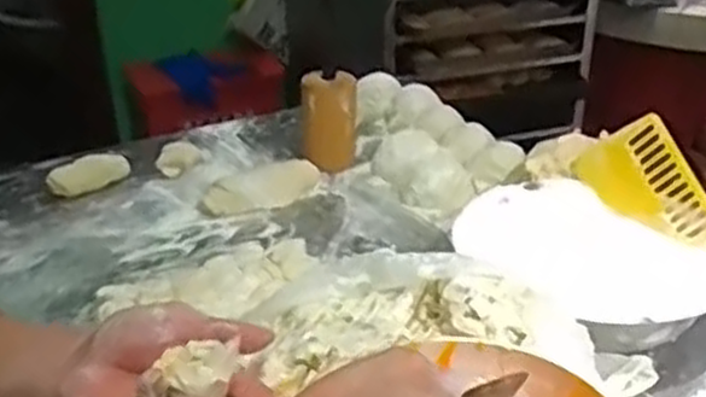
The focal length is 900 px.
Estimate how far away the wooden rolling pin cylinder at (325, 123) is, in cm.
120.0
